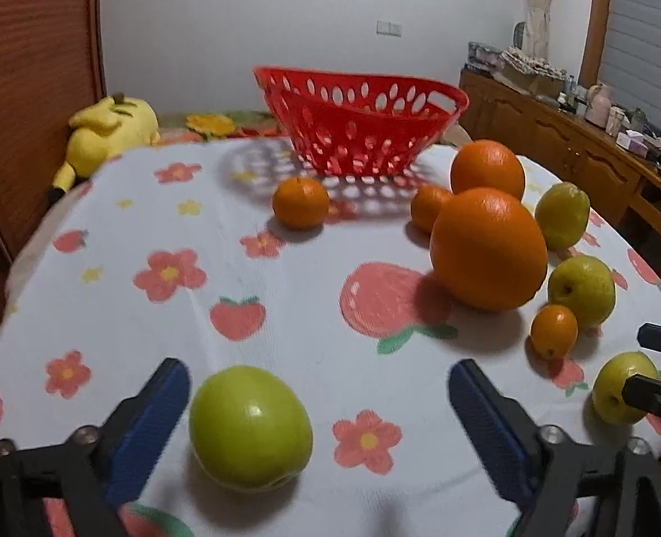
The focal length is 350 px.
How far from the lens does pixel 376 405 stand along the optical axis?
0.558 feet

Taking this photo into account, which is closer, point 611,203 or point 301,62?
point 611,203

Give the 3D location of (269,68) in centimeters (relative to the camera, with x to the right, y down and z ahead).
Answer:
(-7.3, -24.3, 36.4)

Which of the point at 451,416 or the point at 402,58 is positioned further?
the point at 402,58

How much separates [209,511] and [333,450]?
0.066m

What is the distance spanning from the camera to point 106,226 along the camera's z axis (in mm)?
260

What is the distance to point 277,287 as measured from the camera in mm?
229

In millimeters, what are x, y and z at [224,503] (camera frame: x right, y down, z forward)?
(-46, 104, 122)

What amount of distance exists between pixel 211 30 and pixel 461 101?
194.1 centimetres

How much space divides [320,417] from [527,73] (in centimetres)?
198.9

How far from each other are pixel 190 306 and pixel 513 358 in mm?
213

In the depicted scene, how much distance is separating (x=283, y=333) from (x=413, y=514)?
12.5 centimetres

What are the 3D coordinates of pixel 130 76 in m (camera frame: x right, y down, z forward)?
(-1.236, -1.199, 1.633)

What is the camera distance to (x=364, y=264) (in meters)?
0.256

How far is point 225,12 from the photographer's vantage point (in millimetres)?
1534

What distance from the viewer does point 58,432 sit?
12.5cm

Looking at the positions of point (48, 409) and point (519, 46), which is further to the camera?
point (519, 46)

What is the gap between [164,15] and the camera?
1440 millimetres

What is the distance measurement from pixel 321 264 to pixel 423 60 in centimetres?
231.5

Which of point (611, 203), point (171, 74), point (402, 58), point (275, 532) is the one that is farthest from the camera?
point (402, 58)

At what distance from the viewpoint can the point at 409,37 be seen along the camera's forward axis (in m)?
1.850

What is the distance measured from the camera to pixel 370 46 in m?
1.865

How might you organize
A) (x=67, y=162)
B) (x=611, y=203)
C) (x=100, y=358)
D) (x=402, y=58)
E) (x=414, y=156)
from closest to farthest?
(x=100, y=358), (x=414, y=156), (x=67, y=162), (x=611, y=203), (x=402, y=58)
